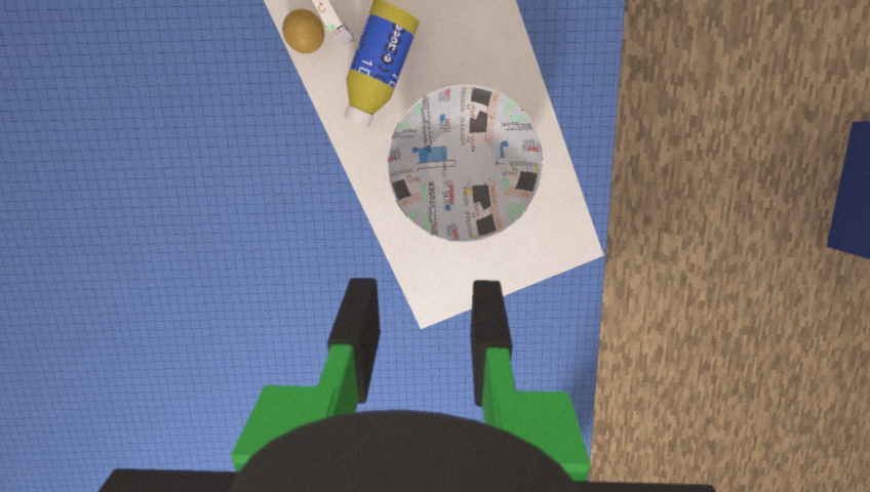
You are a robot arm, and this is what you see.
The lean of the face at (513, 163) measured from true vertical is 39°.
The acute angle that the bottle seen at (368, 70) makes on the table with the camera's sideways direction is 67°.
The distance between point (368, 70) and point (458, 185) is 16.2cm.
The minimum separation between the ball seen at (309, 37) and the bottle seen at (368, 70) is 3.7cm.
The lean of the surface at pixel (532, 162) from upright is 14°.
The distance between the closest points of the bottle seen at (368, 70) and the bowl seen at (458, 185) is 3.3cm.
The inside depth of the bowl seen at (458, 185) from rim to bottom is 7.5cm.
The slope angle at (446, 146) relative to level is 0°.
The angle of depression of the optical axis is 75°.
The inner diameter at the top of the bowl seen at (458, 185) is 15.6cm.
